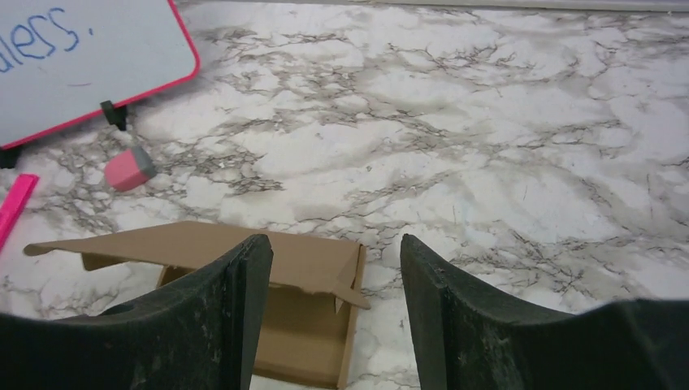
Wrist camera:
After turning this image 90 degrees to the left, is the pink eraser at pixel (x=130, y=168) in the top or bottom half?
bottom

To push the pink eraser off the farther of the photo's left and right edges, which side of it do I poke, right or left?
left

